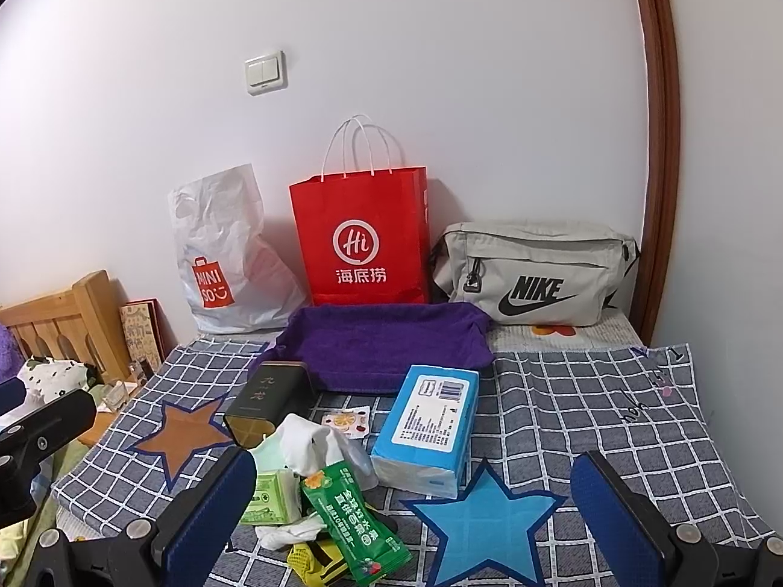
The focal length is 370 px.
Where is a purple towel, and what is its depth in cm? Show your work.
Position in the image: (386, 345)
Opposite edges: (265, 352), (489, 347)
Apparent span = sqrt((489 - 265)^2 + (352 - 347)^2) = 224 px
Actual span ≈ 35.7 cm
Distance = focal length * actual span / apparent span = 370 * 35.7 / 224 = 59.0 cm
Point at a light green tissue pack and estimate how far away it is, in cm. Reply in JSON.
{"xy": [267, 498], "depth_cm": 31.8}
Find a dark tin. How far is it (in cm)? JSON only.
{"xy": [267, 400], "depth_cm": 43.1}
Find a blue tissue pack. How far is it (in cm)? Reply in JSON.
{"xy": [428, 420], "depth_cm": 39.7}
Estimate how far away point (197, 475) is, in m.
0.396
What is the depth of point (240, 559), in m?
0.306
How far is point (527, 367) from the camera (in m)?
0.547
